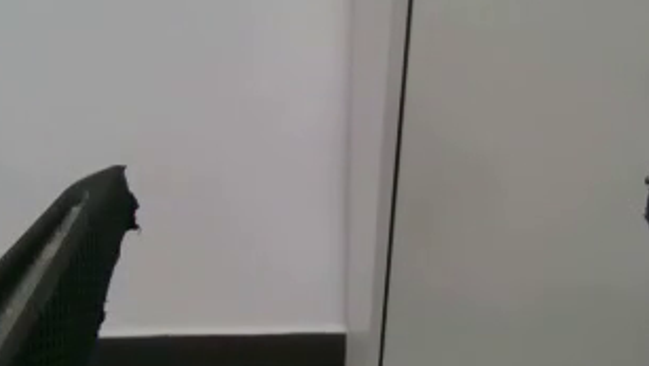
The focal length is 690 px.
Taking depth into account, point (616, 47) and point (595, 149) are 5.9 centimeters apart.
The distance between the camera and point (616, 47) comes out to 33.4 centimeters.
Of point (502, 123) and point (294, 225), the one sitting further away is point (294, 225).
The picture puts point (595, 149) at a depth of 36.9 centimeters.
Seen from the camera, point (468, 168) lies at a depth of 37.0 centimeters.
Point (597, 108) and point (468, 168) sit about 7.2 centimeters from each other.
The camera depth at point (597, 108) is 35.4 centimeters.
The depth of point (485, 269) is 41.9 centimeters.
